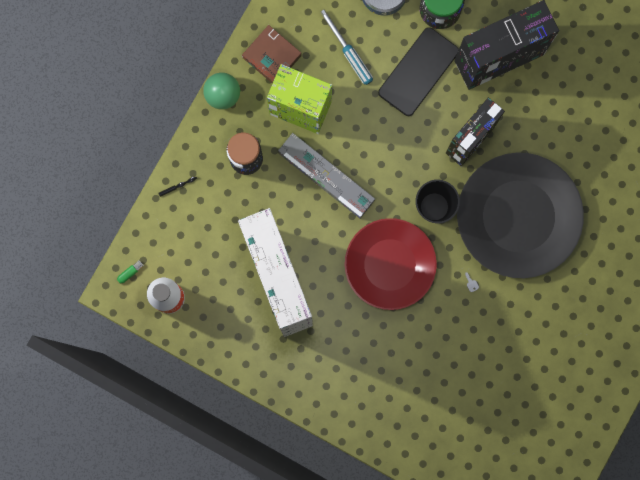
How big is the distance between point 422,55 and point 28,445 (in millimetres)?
1336

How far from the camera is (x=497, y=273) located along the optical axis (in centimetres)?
293.9

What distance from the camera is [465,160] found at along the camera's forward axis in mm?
2927

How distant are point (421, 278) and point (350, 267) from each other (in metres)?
0.129

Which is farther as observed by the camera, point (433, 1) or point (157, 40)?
point (157, 40)

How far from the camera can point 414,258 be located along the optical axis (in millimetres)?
2961

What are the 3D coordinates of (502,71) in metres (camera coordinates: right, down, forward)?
(0.329, -0.304, 2.963)

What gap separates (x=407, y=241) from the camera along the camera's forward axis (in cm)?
296.1

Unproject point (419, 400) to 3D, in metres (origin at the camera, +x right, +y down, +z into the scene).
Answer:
(0.178, 0.287, 2.939)

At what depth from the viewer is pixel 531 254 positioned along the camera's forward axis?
295.9cm

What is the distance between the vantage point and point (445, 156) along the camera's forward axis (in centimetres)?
298.4

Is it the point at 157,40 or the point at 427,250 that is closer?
the point at 427,250

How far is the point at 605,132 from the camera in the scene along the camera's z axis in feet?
9.806

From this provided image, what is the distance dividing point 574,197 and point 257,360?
641mm

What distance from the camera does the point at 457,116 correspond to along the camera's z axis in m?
2.992

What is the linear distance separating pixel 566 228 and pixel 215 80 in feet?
2.246
